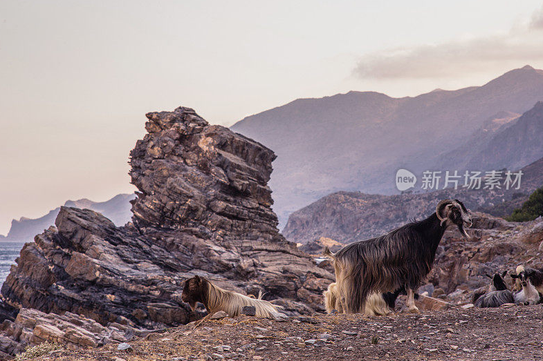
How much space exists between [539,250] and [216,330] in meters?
15.8

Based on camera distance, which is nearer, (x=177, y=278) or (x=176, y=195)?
(x=177, y=278)

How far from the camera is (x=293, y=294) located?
32.4m

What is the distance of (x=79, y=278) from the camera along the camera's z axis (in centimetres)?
2780

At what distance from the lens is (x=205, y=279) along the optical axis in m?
11.4

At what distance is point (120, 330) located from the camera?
21.5 meters

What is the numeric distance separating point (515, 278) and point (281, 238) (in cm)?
2809

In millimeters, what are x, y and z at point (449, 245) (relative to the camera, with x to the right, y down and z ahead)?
(10611, 3868, 27201)

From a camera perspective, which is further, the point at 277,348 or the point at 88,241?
the point at 88,241

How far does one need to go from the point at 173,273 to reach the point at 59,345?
537 inches

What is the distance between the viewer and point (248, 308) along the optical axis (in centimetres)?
1037

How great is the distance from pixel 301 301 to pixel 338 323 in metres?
23.8

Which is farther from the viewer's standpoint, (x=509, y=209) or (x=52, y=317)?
(x=509, y=209)

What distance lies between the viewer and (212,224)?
36.6 metres

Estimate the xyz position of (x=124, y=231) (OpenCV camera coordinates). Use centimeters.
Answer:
(-1078, 374, 3350)

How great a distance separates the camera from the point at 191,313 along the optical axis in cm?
2698

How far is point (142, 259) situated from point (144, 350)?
2527cm

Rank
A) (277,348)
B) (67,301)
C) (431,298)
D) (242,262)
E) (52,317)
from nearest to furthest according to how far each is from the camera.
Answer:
(277,348) → (431,298) → (52,317) → (67,301) → (242,262)

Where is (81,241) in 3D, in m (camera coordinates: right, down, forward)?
(-12.54, 4.07, 30.31)

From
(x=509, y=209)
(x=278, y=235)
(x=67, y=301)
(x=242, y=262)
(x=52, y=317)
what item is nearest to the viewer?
(x=52, y=317)

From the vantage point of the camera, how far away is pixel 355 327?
8266mm

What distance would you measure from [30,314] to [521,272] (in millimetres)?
20479

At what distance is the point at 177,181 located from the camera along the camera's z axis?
37.8 meters
